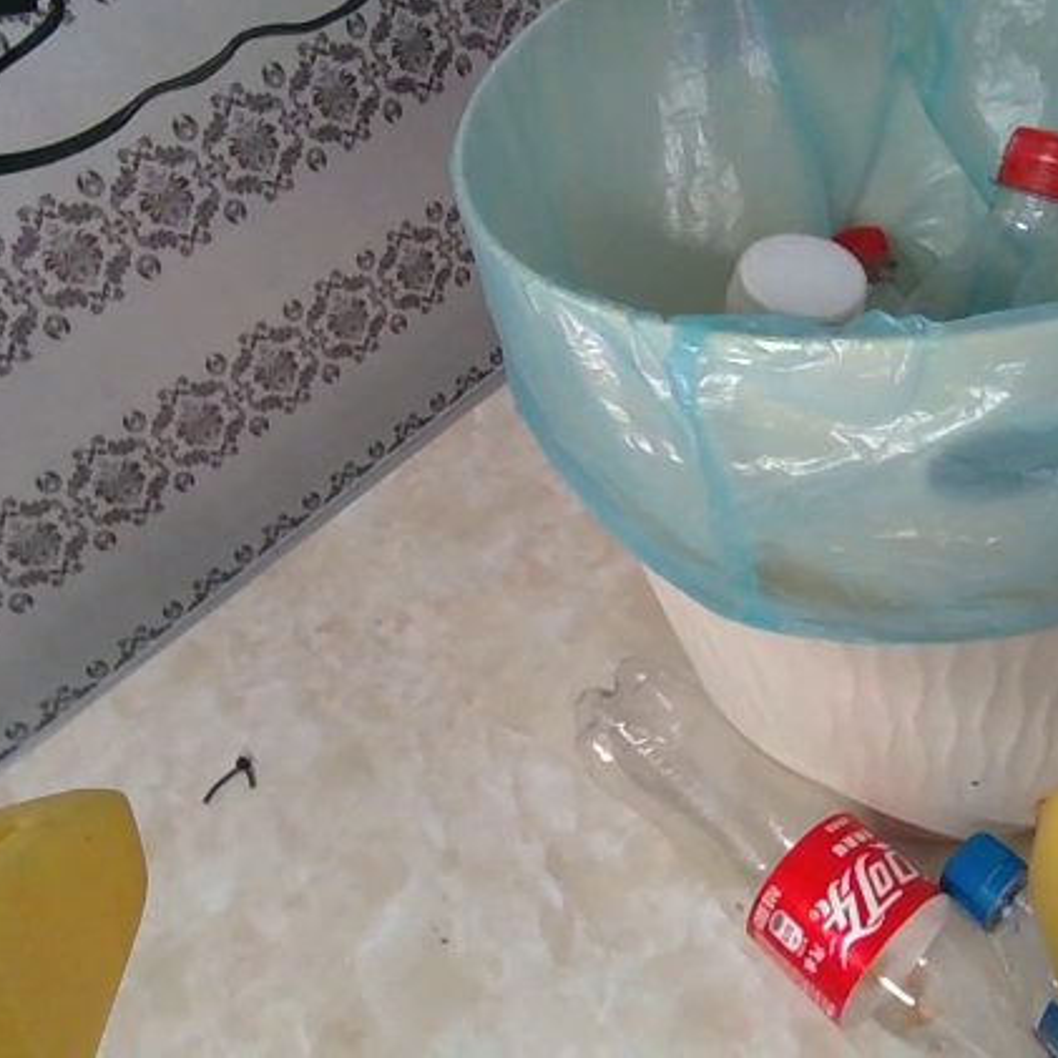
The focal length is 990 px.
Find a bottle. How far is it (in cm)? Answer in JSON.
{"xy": [865, 933], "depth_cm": 34.0}
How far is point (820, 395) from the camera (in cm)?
19.9
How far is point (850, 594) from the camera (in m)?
0.246
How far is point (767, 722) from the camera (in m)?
0.375
